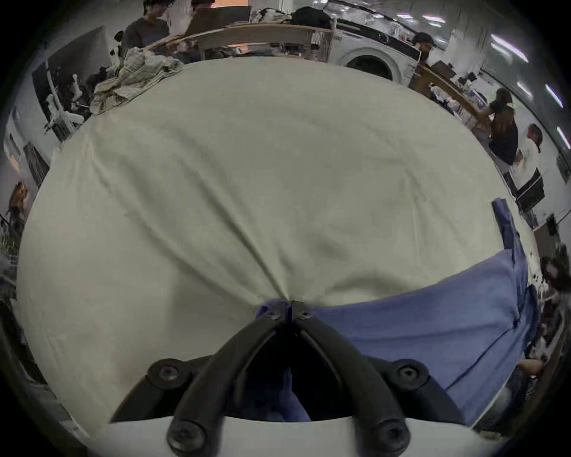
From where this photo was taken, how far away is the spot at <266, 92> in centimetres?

approximately 20.6 centimetres

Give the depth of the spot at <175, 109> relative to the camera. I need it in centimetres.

approximately 17.7 centimetres

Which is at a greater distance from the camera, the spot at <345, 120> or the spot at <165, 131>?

the spot at <345, 120>

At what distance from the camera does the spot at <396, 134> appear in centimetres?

approximately 18.7 centimetres

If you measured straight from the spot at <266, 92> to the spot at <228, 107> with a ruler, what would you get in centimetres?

approximately 7.6 centimetres

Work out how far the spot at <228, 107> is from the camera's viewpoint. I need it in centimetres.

approximately 17.5 centimetres

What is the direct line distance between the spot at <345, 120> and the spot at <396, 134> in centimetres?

approximately 8.4 centimetres

